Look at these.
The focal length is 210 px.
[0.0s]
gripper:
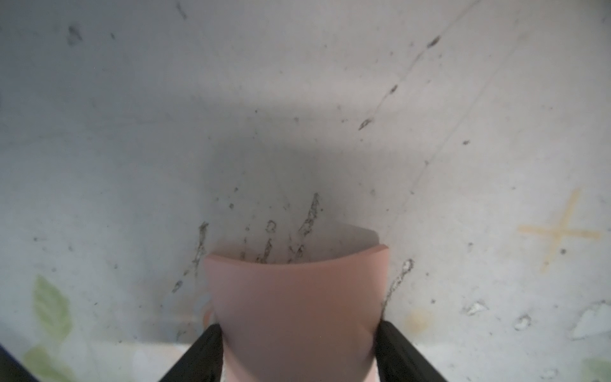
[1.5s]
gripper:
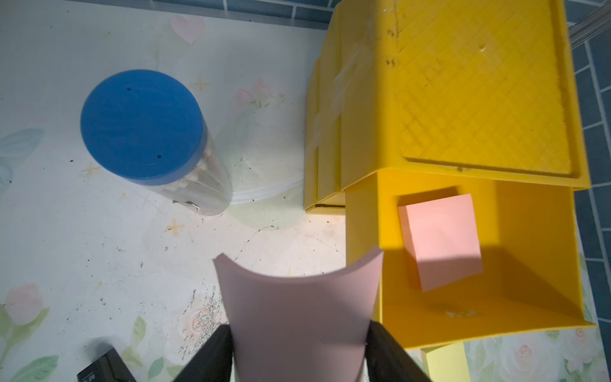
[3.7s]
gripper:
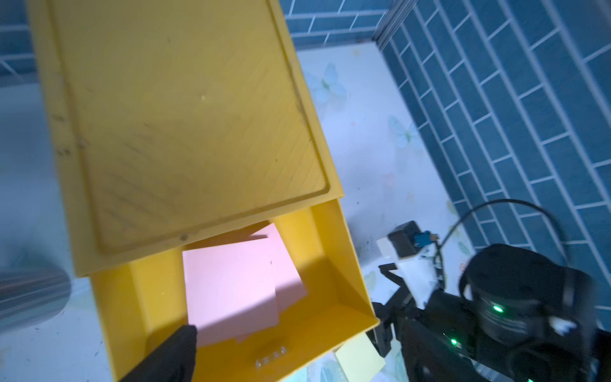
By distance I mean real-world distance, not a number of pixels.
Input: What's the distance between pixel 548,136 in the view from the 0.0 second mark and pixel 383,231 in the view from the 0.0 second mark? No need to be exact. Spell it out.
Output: Six centimetres
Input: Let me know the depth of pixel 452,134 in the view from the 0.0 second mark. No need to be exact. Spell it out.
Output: Seven centimetres
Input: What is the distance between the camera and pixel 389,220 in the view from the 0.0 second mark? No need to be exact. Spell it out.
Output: Eight centimetres
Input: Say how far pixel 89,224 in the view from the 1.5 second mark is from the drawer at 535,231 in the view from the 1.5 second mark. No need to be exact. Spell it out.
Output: Fifty-two centimetres
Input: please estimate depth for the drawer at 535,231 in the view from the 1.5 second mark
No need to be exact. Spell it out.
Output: Twenty centimetres
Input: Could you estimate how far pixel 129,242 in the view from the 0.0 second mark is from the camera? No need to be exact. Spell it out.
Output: Eight centimetres
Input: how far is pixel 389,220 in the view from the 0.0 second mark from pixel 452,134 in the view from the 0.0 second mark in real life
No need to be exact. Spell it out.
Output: Three centimetres
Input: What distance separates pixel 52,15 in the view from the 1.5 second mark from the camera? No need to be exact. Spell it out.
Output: Thirty-two centimetres
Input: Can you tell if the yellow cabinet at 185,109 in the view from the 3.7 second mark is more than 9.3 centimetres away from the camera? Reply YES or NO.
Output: YES
